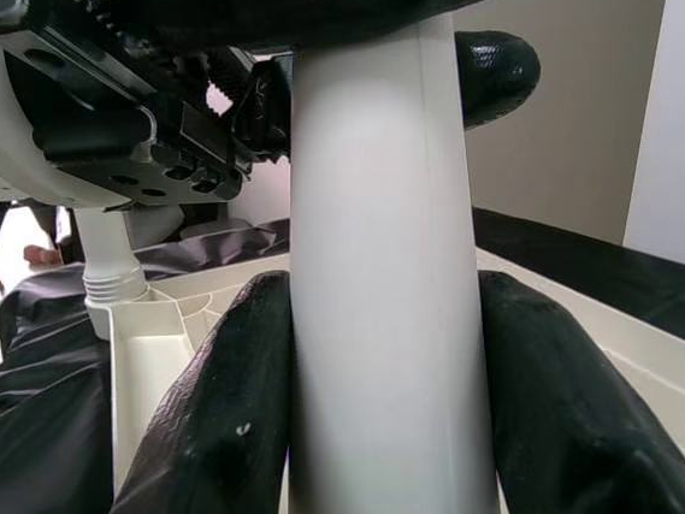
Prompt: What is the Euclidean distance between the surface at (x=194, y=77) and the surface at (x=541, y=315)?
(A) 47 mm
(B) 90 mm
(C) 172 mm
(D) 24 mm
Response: (B) 90 mm

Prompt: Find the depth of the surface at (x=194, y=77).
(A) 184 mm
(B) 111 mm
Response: (B) 111 mm

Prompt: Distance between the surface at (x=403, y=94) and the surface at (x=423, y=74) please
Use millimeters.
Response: 5 mm

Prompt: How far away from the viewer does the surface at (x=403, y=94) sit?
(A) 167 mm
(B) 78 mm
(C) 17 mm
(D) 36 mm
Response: (B) 78 mm

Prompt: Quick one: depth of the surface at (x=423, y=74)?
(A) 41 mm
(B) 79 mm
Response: (B) 79 mm

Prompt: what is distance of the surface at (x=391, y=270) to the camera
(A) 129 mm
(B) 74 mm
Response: (B) 74 mm

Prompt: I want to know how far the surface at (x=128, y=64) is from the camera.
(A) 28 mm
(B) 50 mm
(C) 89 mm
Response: (C) 89 mm

